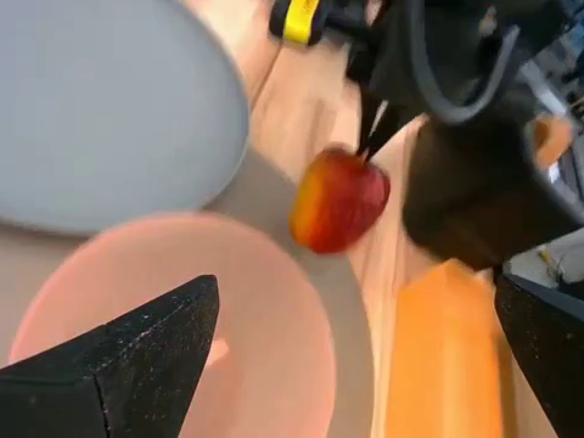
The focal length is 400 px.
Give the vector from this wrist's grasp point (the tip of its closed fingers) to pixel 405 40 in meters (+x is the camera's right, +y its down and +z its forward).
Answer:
(0.036, -0.107, 0.080)

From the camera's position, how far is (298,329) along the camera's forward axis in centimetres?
26.4

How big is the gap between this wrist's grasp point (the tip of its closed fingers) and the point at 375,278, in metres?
0.305

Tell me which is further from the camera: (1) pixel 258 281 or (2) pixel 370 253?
(2) pixel 370 253

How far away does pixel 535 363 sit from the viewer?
3.32 inches

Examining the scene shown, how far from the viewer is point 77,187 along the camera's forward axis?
0.911 feet

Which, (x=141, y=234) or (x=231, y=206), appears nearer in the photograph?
(x=141, y=234)

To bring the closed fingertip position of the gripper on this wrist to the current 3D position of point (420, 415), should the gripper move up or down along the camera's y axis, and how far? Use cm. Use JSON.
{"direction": "down", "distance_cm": 14.0}

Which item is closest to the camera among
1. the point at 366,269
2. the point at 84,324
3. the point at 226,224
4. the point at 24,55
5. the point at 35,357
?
the point at 35,357

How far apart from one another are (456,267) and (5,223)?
362mm

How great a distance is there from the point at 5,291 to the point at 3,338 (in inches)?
1.05

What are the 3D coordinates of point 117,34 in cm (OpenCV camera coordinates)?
(-15.0, -16.0, 35.1)

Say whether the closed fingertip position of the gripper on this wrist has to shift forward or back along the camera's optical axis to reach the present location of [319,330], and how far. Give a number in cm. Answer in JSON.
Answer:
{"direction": "forward", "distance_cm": 15.1}

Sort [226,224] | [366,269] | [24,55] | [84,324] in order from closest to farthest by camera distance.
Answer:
[84,324]
[226,224]
[24,55]
[366,269]

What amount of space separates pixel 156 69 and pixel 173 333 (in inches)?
13.02

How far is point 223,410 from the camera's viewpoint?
0.858ft

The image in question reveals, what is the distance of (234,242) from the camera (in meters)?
0.259

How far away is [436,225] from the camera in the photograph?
43.8cm

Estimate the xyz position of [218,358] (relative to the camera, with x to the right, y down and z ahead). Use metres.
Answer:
(-0.051, 0.097, 0.277)

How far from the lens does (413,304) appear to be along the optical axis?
1.252 feet

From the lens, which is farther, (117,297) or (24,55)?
(24,55)

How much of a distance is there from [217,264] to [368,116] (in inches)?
5.98

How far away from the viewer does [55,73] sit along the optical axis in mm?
308

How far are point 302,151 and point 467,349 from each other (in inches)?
11.55

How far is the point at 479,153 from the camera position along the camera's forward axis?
0.418 metres

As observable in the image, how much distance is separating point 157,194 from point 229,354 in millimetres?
130

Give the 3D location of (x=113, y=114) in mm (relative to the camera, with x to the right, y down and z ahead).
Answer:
(-139, -82, 319)
